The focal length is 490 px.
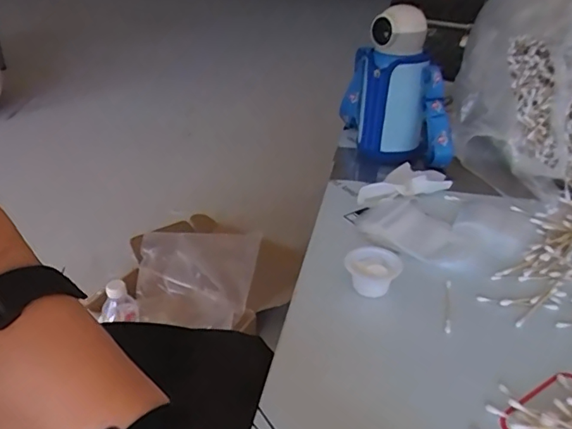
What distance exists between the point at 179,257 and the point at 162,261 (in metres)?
0.043

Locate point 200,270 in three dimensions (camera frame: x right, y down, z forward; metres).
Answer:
(-0.191, 0.124, 1.085)

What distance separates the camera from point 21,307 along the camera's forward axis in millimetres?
252

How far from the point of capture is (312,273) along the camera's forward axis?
0.487 metres

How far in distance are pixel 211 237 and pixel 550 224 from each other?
2.409 ft

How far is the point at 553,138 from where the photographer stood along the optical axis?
591 millimetres

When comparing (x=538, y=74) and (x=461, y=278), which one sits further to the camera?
(x=538, y=74)

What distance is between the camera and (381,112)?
2.294 feet

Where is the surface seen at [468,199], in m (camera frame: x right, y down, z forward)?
(0.236, -0.019, 0.630)

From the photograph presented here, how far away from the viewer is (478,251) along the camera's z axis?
51.0 centimetres

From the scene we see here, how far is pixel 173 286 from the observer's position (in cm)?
108.7

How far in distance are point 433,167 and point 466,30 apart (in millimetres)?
425

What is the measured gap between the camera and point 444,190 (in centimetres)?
63.1

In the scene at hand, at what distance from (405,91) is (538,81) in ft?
0.556

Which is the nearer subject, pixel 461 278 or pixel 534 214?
pixel 461 278

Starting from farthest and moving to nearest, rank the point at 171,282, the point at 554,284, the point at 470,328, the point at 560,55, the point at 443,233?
the point at 171,282, the point at 560,55, the point at 443,233, the point at 554,284, the point at 470,328

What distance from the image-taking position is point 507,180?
640mm

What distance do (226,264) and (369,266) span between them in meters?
0.637

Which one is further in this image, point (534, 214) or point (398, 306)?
point (534, 214)

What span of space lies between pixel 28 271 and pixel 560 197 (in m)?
0.587

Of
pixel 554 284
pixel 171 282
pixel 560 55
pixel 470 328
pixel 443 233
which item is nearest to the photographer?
pixel 470 328

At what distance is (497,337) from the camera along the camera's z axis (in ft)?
1.383

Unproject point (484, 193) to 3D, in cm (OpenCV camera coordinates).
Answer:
(25.4, -2.7, 62.3)
